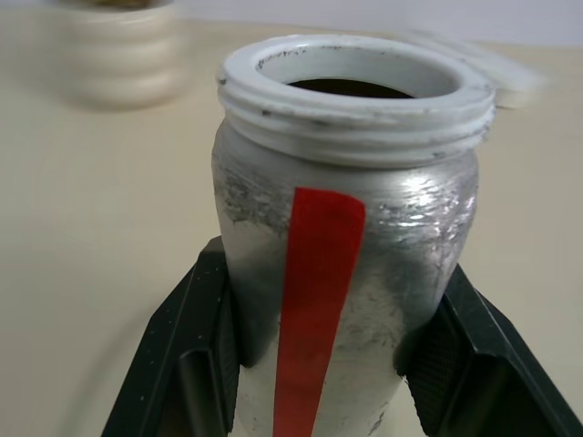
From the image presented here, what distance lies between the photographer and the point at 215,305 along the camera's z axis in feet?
0.211

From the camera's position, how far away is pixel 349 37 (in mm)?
67

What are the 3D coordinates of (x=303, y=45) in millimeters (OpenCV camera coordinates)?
(2, -32, 65)

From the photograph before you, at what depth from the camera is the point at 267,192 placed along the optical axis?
0.055 meters

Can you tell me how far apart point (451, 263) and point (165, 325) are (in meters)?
0.050

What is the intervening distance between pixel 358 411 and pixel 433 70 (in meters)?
0.071

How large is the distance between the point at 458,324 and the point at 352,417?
3.3 cm

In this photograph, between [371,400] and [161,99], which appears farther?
[161,99]

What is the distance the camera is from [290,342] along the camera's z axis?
0.064 metres

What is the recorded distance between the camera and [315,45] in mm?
66

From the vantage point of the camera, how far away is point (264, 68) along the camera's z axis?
0.208ft

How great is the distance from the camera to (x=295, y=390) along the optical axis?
0.234 feet

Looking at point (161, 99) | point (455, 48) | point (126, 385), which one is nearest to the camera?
point (126, 385)

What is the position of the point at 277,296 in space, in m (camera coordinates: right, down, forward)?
(-0.002, 0.013, 0.060)

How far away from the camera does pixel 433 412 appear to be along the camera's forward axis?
6.8cm

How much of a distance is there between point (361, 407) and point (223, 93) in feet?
0.224

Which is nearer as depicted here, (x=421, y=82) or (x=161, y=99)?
(x=421, y=82)
